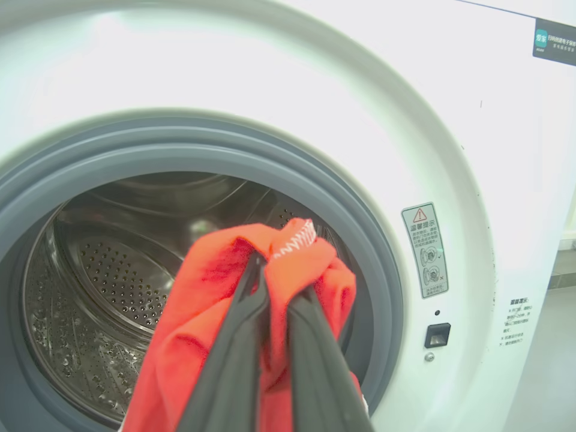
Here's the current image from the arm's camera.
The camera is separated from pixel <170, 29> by 15 centimeters.
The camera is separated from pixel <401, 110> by 19 centimeters.
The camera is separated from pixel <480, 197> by 21 centimeters.
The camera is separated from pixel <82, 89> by 15 centimeters.
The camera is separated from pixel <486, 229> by 22 centimeters.
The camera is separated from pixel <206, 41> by 15 centimeters.
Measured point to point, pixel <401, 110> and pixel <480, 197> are 9 centimeters apart.
